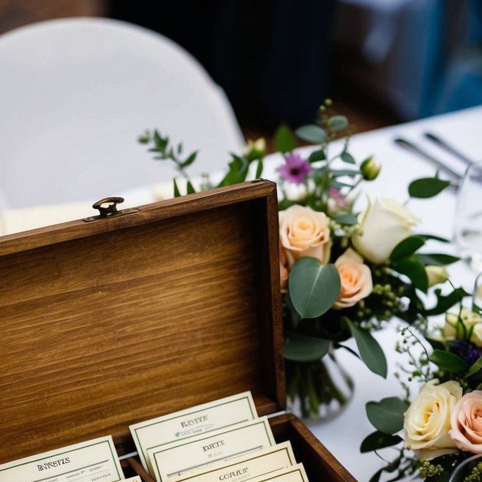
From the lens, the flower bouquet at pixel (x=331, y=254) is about 4.4 feet away.
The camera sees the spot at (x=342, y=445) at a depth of 4.5 feet.
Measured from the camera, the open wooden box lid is 4.1 feet away.
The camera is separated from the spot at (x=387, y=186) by 5.6 feet.
